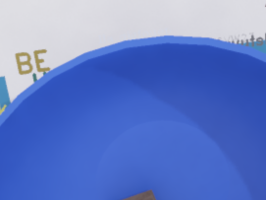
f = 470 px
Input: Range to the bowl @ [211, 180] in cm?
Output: Approximately 27.3 cm.
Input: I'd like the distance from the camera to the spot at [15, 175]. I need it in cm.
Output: Its depth is about 24.0 cm.
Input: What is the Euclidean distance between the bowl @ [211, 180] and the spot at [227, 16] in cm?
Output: It's about 9.4 cm.
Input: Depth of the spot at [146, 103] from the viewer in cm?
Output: The depth is 25.8 cm.
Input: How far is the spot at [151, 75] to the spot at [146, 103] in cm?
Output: approx 2.4 cm
